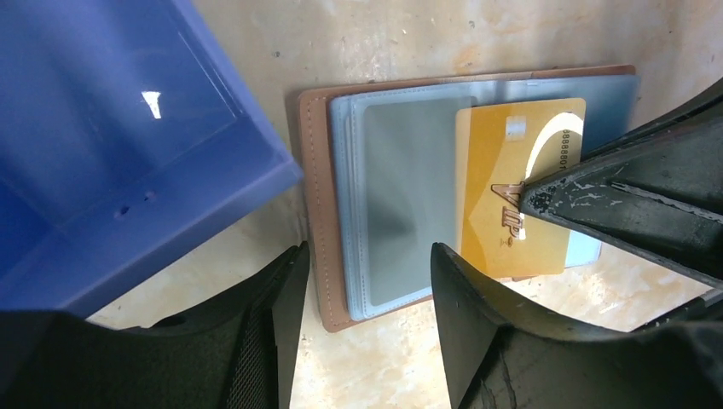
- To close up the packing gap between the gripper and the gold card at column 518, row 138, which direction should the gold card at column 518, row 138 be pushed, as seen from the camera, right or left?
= left
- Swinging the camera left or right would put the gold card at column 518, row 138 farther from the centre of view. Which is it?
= left
